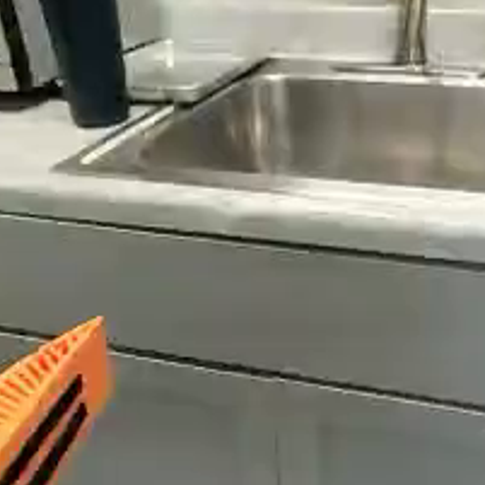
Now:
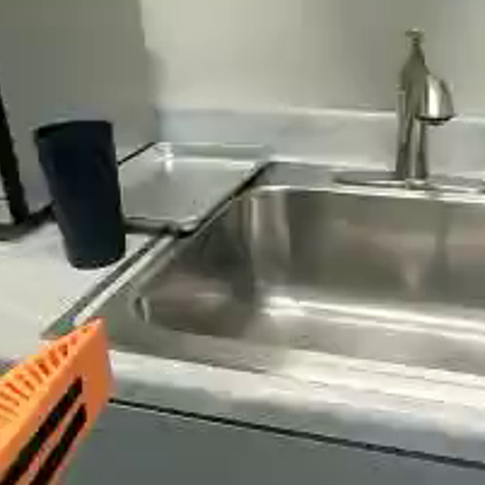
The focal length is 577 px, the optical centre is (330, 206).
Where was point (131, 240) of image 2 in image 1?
[135, 109]
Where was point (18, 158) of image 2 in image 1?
[21, 24]
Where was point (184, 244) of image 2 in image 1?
[186, 115]
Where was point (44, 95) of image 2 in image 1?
out of view
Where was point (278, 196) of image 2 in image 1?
[278, 84]
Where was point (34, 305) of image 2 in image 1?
[44, 152]
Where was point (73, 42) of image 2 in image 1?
out of view
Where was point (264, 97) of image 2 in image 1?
out of view
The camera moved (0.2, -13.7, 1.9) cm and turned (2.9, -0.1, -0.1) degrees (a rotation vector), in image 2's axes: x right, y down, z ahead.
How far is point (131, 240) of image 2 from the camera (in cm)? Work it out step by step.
In image 1: (135, 109)
Lens distortion: small
Without the rotation = (135, 109) rotated by (-2.9, 0.1, 0.1) degrees = (138, 139)
Parallax in y = 139 − 240 = -101 px
Pixels from centre = 139 − 206 = -67 px
Depth = (focal length × move down − pixels from centre × move ahead) / parallax = (577 × (-13.7) − (-67) × 1.9) / (-101) = (-7904.9 − (-127.3)) / (-101) = -7777.6 / (-101) = 77.0 cm
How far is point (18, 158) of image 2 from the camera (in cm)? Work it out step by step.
In image 1: (21, 24)
Lens distortion: small
Without the rotation = (21, 24) rotated by (-2.9, 0.1, 0.1) degrees = (27, 55)
Parallax in y = 55 − 158 = -103 px
Pixels from centre = 55 − 206 = -151 px
Depth = (focal length × move down − pixels from centre × move ahead) / parallax = (577 × (-13.7) − (-151) × 1.9) / (-103) = (-7904.9 − (-286.9)) / (-103) = -7618 / (-103) = 74.0 cm
